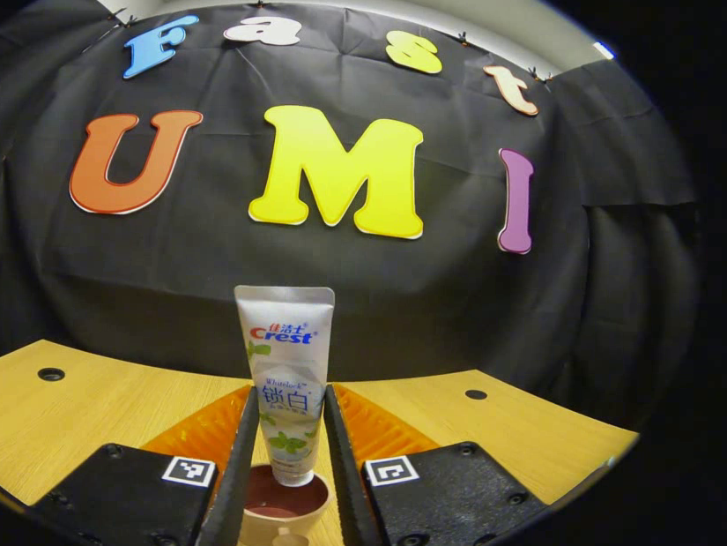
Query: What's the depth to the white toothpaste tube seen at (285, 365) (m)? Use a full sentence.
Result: From where the picture was taken, the white toothpaste tube seen at (285, 365) is about 0.114 m away.
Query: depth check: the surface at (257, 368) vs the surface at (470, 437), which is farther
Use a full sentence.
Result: Of the surface at (257, 368) and the surface at (470, 437), the more distant from the viewpoint is the surface at (470, 437).
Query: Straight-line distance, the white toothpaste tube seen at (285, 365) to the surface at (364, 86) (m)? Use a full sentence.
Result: The 3D distance between the white toothpaste tube seen at (285, 365) and the surface at (364, 86) comes to 0.678 m.
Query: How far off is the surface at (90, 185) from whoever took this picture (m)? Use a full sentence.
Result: Seen from the camera, the surface at (90, 185) lies at a depth of 0.326 m.
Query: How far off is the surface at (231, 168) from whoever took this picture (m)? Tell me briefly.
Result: The camera depth at the surface at (231, 168) is 0.453 m.
